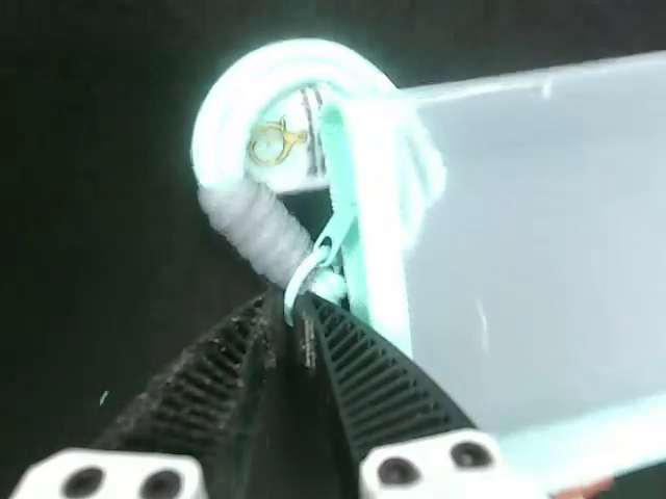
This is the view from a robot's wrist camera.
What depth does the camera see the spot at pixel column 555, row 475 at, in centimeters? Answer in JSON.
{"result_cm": 14.7}

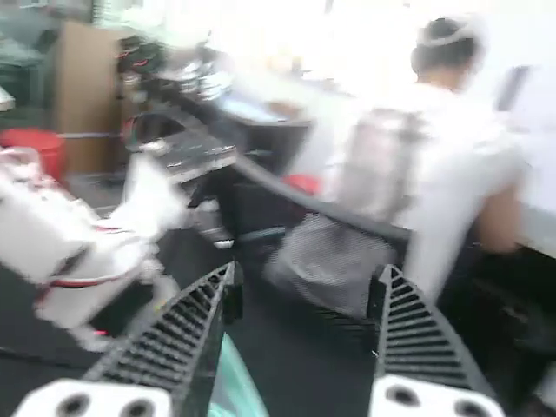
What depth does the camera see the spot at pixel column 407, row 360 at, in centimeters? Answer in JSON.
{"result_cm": 8.4}

